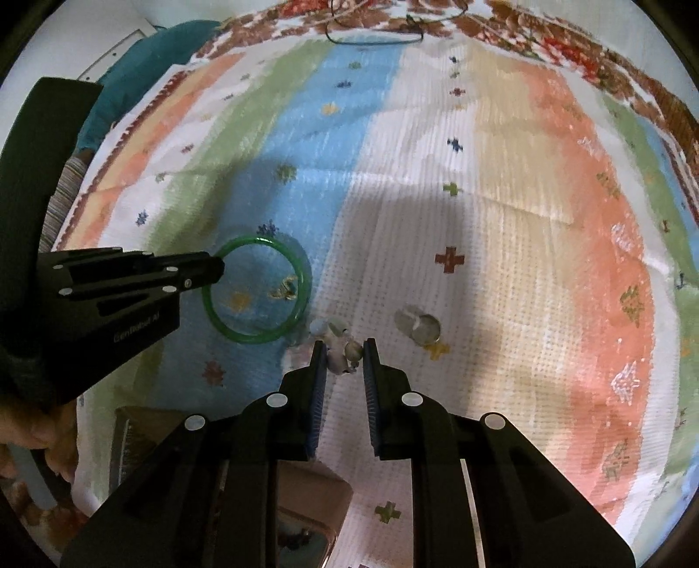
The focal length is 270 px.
<question>How far is the brown box @ <305, 515> from where the picture was taken? In centimetres, please. Round it.</question>
<answer>12 centimetres.</answer>
<question>farther from camera: point <479, 313> or point <396, 102>?</question>
<answer>Point <396, 102>.</answer>
<question>Which has more distance from the camera: point <235, 278> or point <527, 396>?</question>
<answer>Point <235, 278>.</answer>
